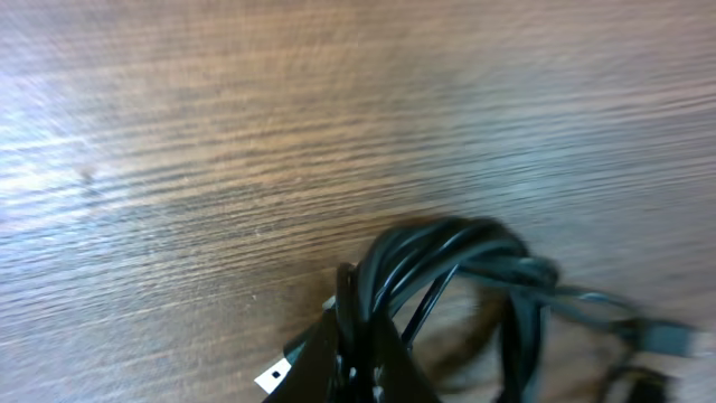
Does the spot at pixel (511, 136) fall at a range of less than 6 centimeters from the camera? no
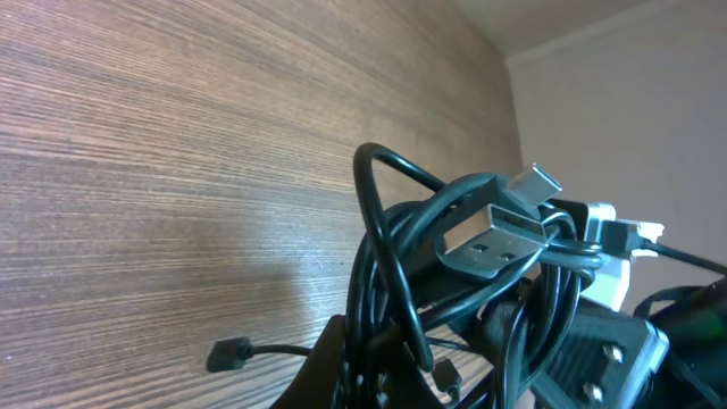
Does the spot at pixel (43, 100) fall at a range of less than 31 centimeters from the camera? yes
